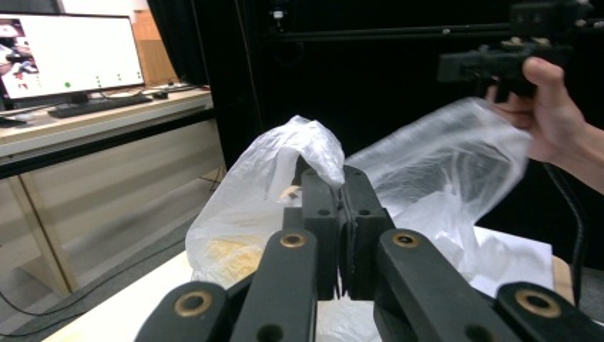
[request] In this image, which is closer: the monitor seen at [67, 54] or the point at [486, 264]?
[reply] The point at [486, 264]
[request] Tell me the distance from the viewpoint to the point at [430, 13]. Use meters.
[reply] 1.17 m
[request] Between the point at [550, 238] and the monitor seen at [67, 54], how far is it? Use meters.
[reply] 2.35 m
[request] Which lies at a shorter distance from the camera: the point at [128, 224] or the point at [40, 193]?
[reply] The point at [40, 193]
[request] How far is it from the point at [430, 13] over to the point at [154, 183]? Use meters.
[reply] 1.59 m
